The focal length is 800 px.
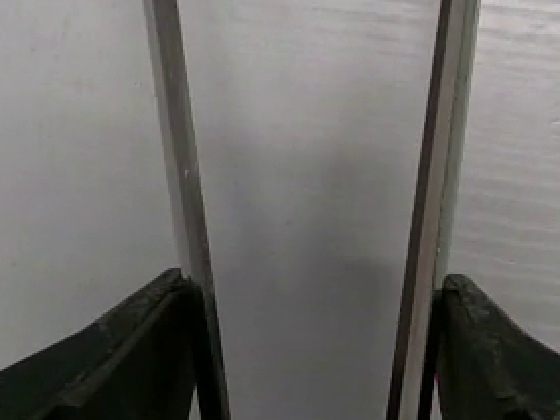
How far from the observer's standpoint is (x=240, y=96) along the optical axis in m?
0.183

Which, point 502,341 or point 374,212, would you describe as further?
point 374,212

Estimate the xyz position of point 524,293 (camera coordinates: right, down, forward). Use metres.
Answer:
(0.057, 0.019, 0.181)

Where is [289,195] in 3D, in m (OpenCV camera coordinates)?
(0.002, -0.003, 0.185)

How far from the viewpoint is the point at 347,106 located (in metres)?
0.180

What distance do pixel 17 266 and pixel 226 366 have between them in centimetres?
5.6

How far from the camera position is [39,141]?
0.191 metres

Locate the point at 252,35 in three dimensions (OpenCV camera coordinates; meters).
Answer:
(-0.006, -0.039, 0.180)

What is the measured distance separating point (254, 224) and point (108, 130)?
4.0 cm

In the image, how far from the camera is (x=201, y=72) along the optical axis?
183 mm

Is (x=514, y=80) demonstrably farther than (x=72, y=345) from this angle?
Yes

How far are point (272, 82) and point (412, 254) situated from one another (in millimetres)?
51

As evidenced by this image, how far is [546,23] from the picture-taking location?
0.171 m

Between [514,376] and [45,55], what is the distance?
5.39 inches

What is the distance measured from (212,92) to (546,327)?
95 millimetres

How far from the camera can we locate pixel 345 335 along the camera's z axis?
0.620 ft

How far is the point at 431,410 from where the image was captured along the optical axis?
0.620 ft

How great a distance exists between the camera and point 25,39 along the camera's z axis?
7.39 inches

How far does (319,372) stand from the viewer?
0.628ft

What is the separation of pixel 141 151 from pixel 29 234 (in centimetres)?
3.5
